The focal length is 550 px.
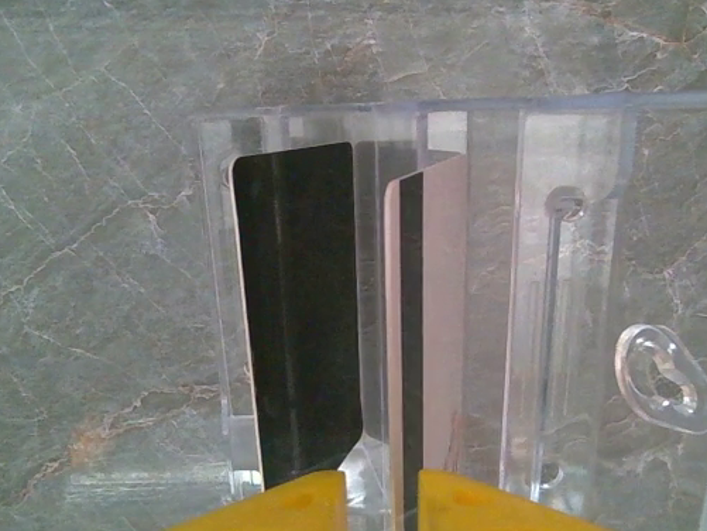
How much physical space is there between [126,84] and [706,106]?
0.174 metres

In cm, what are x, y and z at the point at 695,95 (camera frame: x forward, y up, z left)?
(16.6, 5.3, -10.6)

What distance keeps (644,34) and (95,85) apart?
6.29 inches

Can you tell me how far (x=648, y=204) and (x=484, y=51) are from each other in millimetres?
73

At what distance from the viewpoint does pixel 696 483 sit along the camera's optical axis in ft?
0.673

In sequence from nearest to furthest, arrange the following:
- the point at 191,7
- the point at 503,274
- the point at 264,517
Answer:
the point at 264,517
the point at 191,7
the point at 503,274

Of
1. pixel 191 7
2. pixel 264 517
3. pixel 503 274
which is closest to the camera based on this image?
pixel 264 517

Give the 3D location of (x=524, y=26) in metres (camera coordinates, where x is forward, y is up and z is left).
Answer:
(0.159, 0.069, -0.049)

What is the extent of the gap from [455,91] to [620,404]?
0.414 feet

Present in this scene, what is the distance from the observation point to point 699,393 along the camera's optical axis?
0.638 feet

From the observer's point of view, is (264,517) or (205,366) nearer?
(264,517)

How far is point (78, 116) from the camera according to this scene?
162 mm

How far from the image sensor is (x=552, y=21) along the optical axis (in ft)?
0.522

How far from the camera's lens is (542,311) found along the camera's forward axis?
183 mm

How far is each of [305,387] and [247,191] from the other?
48 millimetres

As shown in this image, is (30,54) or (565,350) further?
(565,350)

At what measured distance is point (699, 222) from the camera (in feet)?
0.581

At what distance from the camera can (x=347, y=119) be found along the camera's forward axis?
16.4 cm

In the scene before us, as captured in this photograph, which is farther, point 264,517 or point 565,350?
point 565,350

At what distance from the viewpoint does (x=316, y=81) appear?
161 millimetres

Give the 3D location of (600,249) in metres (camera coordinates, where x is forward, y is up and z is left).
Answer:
(0.178, 0.005, -0.082)

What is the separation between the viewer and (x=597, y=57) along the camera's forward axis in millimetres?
162
